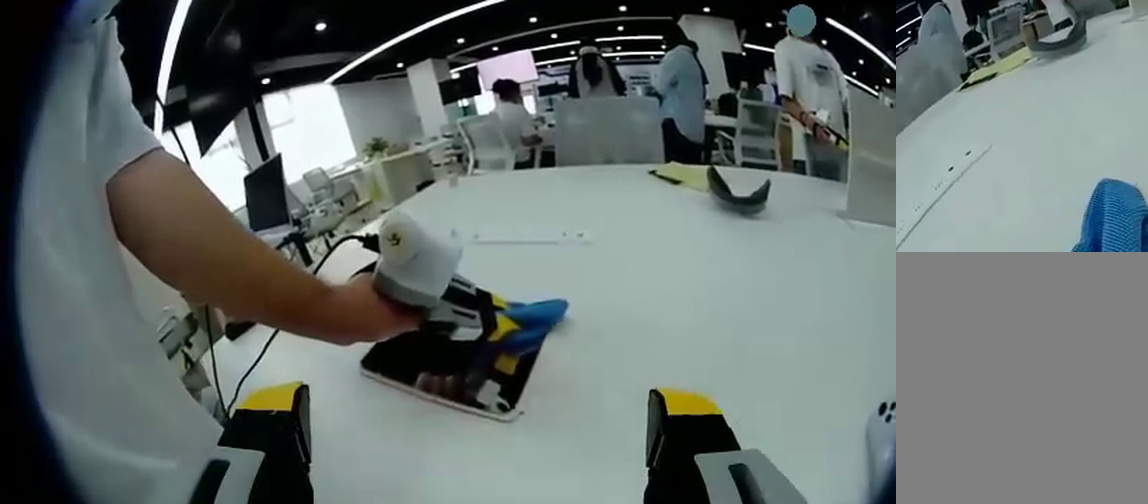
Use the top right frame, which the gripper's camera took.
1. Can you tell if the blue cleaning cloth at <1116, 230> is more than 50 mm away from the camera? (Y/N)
Y.
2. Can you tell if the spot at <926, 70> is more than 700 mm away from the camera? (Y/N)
Y.
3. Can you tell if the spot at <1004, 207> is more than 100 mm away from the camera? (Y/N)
Y.
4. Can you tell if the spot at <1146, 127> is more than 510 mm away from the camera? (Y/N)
N.
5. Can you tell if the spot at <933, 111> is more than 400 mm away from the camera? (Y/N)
Y.
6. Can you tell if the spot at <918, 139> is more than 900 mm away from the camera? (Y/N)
N.
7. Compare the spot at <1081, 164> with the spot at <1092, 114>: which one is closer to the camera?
The spot at <1081, 164>.
